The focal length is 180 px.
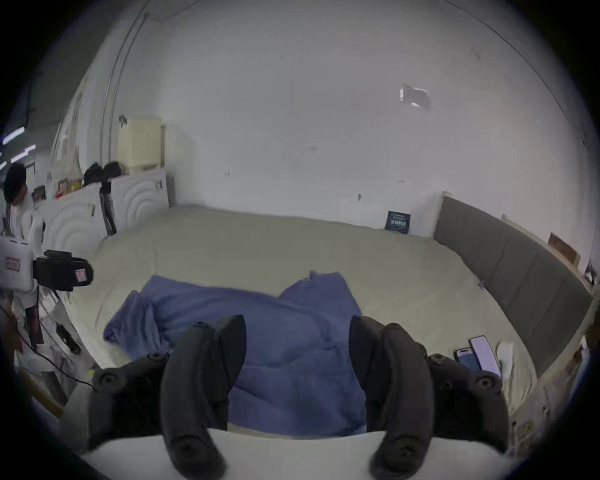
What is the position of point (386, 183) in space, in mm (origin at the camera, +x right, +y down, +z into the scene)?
(572, -375, 1052)

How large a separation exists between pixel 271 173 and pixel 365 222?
741 millimetres

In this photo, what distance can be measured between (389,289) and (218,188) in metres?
1.342

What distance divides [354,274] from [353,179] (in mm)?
731

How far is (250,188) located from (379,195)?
2.974 ft

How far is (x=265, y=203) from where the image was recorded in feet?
4.129

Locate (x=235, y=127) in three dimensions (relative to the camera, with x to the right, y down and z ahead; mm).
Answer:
(-471, -827, 1071)

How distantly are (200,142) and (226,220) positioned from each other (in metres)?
0.788

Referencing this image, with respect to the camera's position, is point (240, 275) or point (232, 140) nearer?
point (240, 275)

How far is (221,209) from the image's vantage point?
1301 mm

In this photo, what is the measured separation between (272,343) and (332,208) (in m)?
1.004

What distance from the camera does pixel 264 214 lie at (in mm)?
1203

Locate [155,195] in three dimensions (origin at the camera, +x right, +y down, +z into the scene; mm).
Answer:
(-1188, -372, 1112)

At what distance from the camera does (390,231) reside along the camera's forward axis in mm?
1077

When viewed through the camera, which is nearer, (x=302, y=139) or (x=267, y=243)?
(x=267, y=243)

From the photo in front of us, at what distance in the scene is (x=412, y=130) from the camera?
34.07 inches

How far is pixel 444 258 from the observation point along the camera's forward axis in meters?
0.688

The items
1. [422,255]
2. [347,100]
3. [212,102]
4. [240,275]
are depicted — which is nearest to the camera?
[240,275]

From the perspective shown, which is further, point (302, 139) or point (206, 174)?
point (206, 174)

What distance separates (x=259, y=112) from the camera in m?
1.006

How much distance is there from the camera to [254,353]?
292 mm

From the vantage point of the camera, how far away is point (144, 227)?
80.7cm

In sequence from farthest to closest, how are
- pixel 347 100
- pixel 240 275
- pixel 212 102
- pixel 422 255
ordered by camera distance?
1. pixel 212 102
2. pixel 347 100
3. pixel 422 255
4. pixel 240 275
